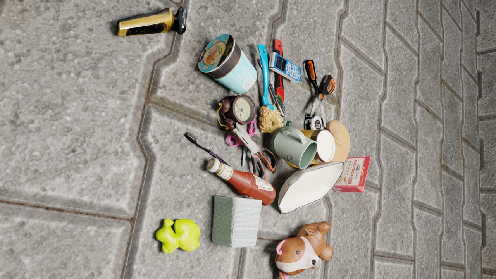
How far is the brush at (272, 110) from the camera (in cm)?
97.6
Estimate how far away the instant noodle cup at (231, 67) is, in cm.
87.0
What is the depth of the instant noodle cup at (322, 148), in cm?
103.5
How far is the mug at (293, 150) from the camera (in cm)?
94.9
